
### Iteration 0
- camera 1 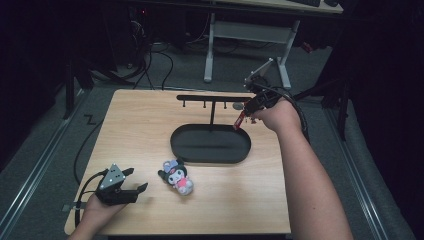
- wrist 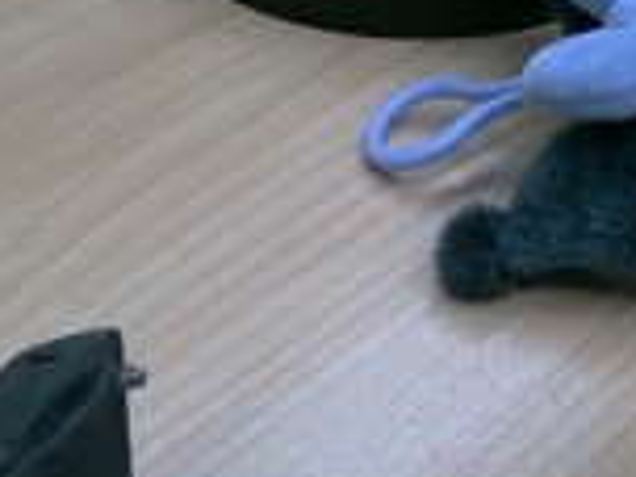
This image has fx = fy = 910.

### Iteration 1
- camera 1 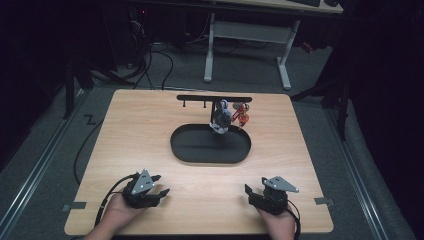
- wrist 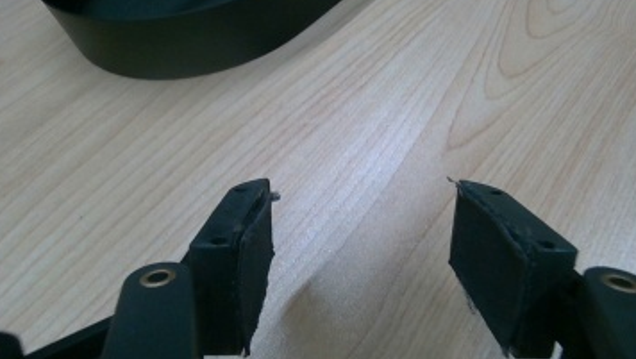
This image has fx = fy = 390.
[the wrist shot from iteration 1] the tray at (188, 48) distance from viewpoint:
172 mm
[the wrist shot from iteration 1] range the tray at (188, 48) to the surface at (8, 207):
95 mm
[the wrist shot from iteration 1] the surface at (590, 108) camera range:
145 mm
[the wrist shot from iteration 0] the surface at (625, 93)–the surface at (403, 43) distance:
85 mm
